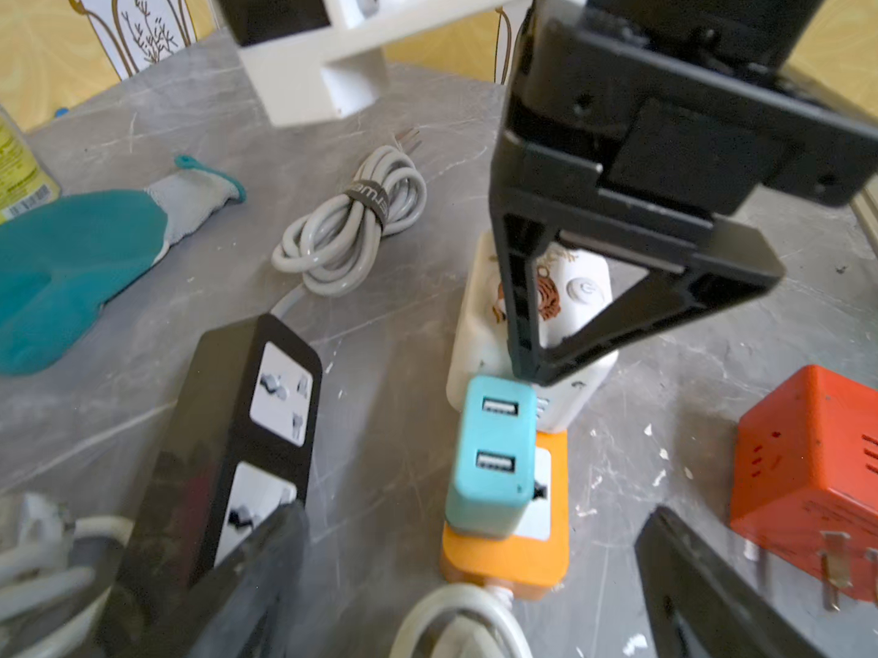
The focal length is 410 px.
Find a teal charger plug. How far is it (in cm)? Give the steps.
Location: (490, 494)
Opposite edges: (456, 451), (533, 464)
Size in pixels = sqrt((533 - 456)^2 + (464 - 451)^2) = 78 px
Real size ≈ 2.5 cm
Depth = focal length * real size / size in pixels = 410 * 2.5 / 78 = 13.1 cm
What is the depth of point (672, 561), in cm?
7.7
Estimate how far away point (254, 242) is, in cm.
28.7
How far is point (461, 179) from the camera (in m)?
0.355
